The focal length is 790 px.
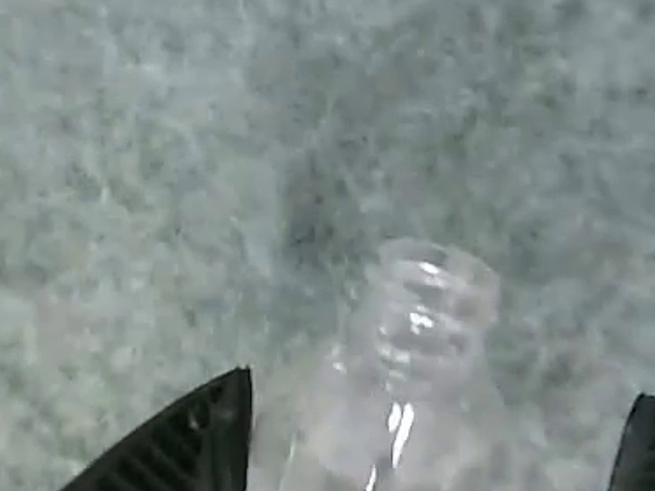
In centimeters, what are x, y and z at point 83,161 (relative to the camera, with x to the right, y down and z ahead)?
(-4.0, -1.4, 13.2)

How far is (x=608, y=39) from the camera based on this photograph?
0.417 feet

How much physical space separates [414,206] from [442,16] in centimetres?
3.1

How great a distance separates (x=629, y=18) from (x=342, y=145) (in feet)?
0.162

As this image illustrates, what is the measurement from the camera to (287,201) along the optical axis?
5.24 inches

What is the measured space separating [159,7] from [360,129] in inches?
1.45

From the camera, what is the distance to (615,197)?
13.2 centimetres

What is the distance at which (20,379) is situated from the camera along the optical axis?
0.141 meters

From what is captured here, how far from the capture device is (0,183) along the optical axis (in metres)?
0.133

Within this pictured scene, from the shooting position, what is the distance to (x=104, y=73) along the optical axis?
129mm

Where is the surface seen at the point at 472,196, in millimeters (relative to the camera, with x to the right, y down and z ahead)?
(24, -8, 132)

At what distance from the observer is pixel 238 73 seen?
0.423 feet

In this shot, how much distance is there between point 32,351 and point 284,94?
2.47 inches

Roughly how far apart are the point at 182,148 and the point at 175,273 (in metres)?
0.021

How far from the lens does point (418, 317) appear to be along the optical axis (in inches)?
5.38

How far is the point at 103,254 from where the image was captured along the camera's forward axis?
13.5 cm

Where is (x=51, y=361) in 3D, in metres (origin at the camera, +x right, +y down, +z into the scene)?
(-0.048, 0.020, 0.140)
